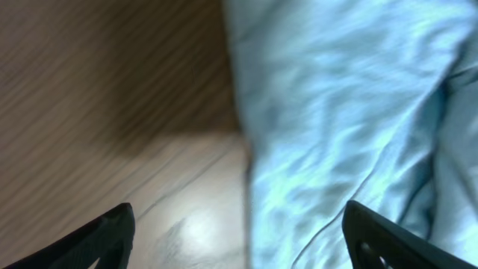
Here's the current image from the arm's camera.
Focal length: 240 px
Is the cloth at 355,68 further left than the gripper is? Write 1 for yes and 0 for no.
0
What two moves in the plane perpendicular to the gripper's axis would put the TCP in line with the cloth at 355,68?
Right: 0.070 m / up: 0.047 m.
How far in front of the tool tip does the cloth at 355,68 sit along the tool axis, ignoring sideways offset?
About 0.074 m.
